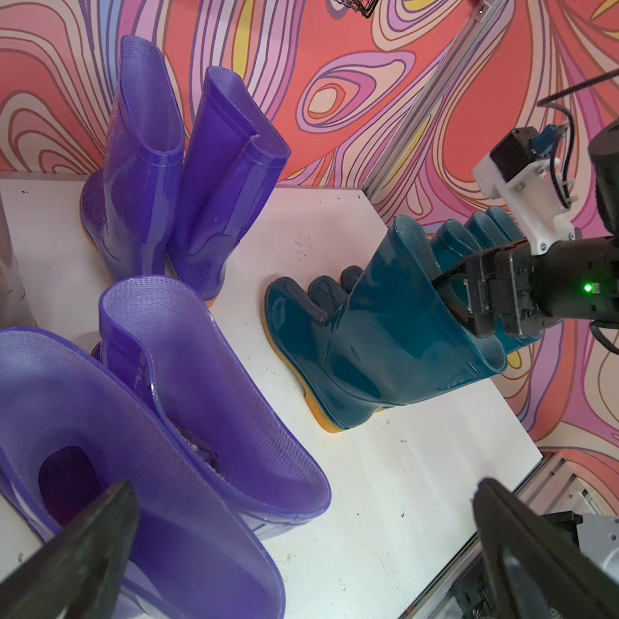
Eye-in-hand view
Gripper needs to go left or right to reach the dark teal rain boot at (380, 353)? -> right
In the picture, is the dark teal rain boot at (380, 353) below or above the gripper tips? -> Above
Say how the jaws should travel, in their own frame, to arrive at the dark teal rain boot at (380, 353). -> Right: 8.7 cm, then down: 13.6 cm, then forward: 26.6 cm
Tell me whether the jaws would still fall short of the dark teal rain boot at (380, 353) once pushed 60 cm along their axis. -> Nope
